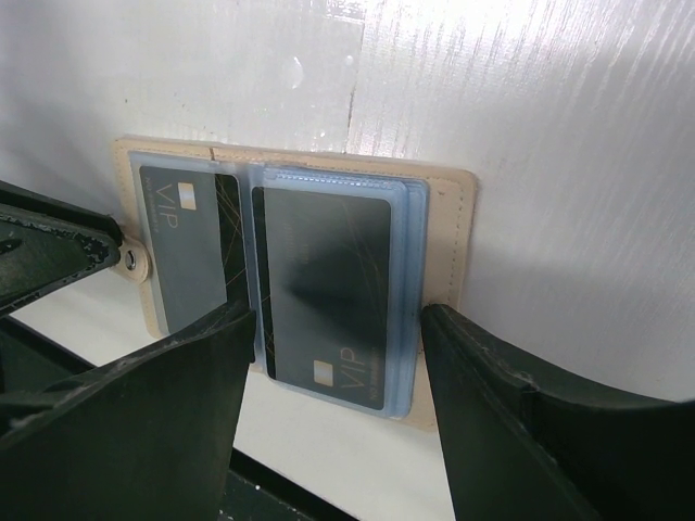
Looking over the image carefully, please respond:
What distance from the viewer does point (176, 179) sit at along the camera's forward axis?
0.590 ft

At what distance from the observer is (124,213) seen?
20.6 cm

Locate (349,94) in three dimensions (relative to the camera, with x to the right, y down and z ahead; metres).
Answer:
(0.001, -0.054, 0.142)

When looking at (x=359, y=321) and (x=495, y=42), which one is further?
(x=359, y=321)

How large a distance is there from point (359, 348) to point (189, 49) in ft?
0.434

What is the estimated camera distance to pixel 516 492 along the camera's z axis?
0.242ft

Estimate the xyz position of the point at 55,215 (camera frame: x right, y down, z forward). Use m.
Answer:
(-0.129, -0.019, 0.189)

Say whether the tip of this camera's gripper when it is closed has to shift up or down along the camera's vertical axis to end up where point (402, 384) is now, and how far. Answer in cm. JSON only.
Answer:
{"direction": "down", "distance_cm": 3.1}

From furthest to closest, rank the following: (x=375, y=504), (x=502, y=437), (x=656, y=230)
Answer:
(x=375, y=504)
(x=656, y=230)
(x=502, y=437)

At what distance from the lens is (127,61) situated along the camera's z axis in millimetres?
176

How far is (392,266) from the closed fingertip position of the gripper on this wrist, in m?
0.025

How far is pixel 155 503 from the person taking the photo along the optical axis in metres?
0.077

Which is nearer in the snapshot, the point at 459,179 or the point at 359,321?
the point at 459,179

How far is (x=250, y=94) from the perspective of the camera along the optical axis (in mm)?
157

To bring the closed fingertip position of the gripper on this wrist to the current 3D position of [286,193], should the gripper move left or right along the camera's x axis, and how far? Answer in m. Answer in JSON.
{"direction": "left", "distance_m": 0.019}

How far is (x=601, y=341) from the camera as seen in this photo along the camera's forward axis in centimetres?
13.4

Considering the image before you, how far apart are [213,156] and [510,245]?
4.66 inches

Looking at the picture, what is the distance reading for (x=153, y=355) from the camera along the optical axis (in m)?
0.091

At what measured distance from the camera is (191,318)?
0.205 meters

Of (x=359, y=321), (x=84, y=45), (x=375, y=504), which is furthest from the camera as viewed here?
(x=375, y=504)

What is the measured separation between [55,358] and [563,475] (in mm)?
329

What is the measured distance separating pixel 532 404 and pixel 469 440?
37mm

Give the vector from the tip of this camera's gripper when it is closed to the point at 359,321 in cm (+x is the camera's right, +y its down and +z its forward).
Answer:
(0.8, 0.6, 1.1)

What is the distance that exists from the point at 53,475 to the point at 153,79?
6.39 inches

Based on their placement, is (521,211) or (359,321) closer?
(521,211)

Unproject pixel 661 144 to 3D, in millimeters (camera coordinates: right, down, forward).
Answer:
(83, -30, 111)

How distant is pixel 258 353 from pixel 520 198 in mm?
126
